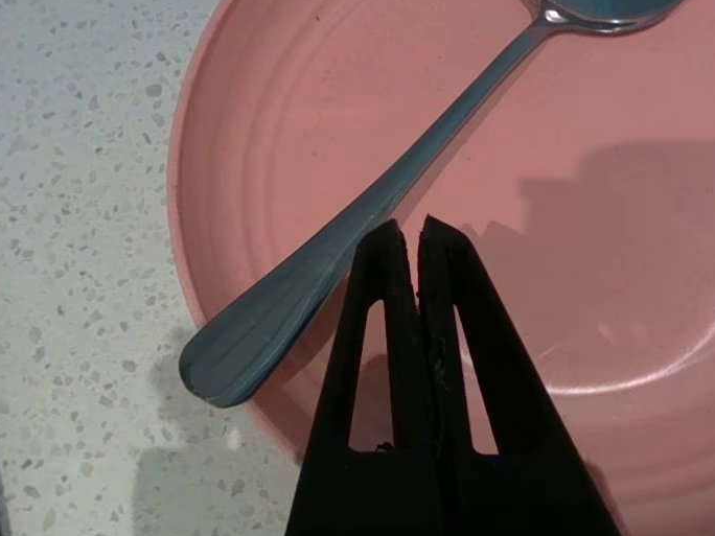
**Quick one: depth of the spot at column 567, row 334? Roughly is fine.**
About 18 cm from the camera.

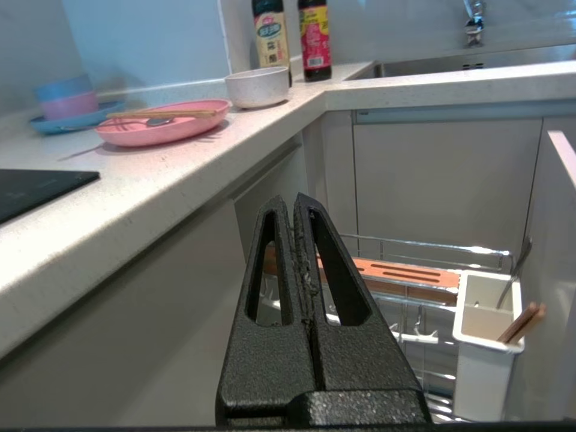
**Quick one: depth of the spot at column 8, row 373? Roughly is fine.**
About 25 cm from the camera.

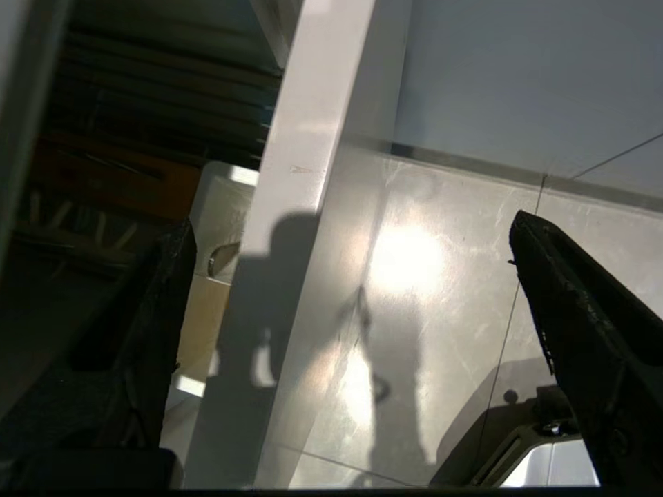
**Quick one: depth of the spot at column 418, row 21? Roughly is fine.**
About 42 cm from the camera.

